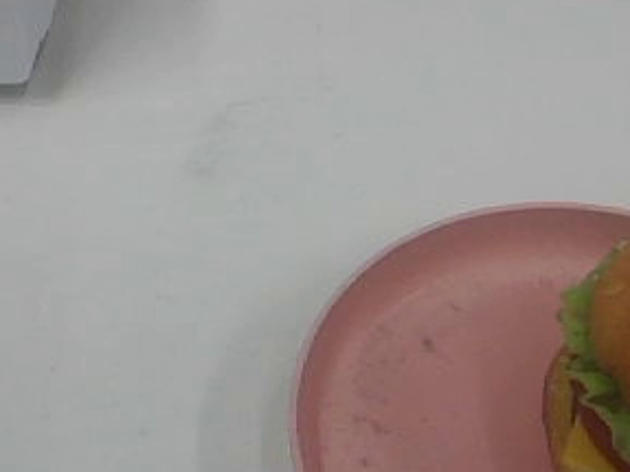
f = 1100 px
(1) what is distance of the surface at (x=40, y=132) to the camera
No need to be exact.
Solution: Close to 0.52 metres.
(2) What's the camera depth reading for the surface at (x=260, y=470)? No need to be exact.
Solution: Roughly 0.40 metres from the viewpoint.
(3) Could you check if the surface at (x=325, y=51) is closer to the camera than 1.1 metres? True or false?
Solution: True.
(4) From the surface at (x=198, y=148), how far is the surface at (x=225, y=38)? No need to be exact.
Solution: The distance is about 0.08 metres.
